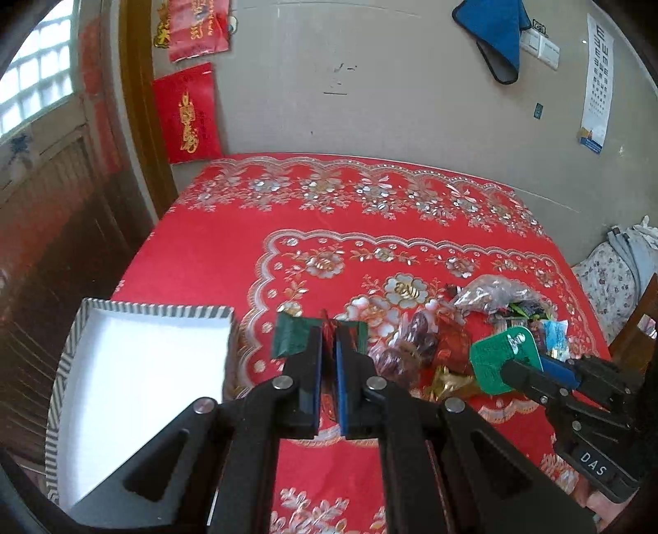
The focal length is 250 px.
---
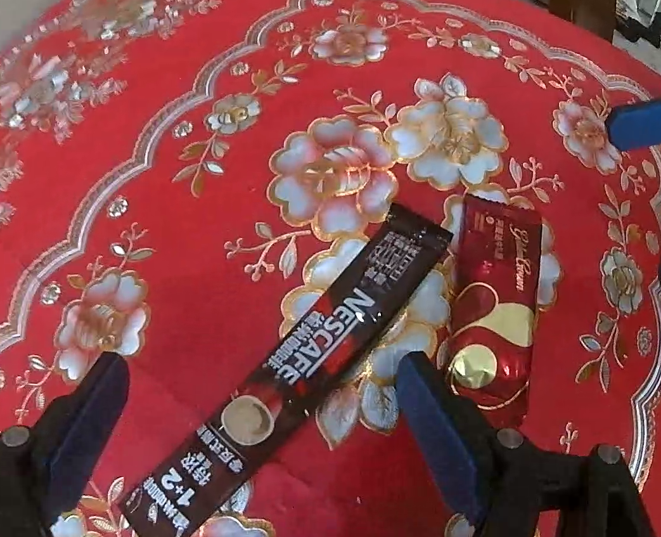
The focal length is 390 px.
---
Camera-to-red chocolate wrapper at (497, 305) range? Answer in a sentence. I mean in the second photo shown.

Its depth is about 4.8 in.

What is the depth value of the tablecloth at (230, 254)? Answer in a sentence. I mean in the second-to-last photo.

It's roughly 12.8 in from the lens.

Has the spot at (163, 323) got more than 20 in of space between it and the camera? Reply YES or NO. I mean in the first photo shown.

NO

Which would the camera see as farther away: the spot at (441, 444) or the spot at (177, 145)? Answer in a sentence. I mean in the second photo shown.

The spot at (177, 145) is further.

